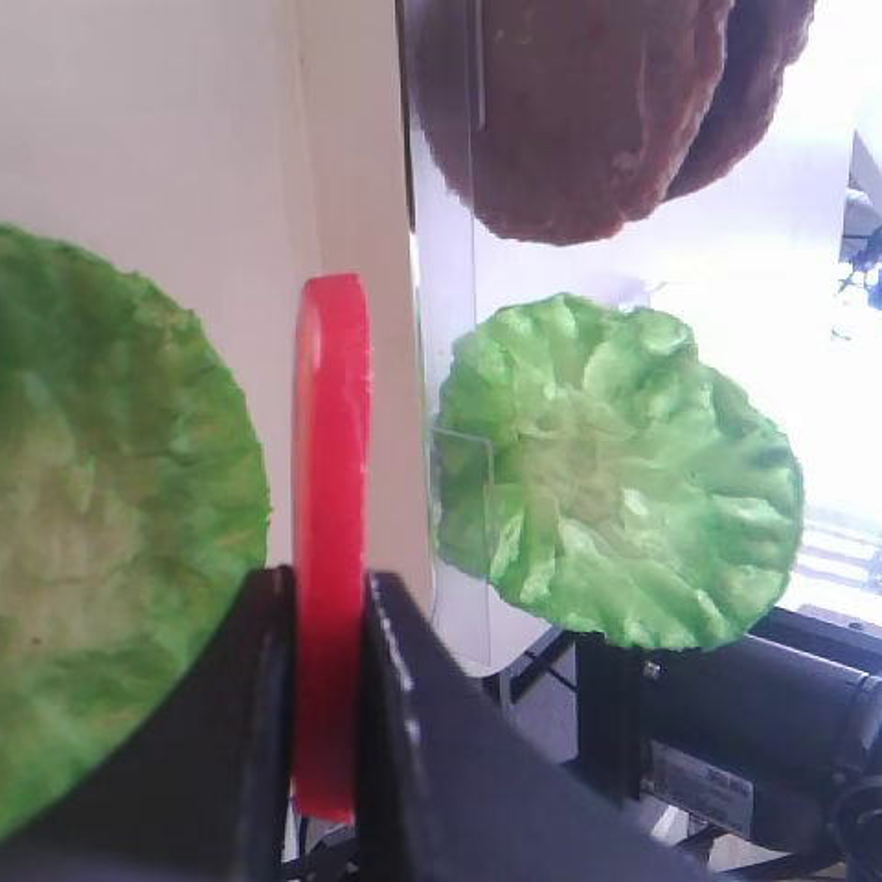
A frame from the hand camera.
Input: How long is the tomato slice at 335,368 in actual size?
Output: 6.4 cm
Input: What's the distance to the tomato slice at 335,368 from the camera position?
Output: 10.5 cm
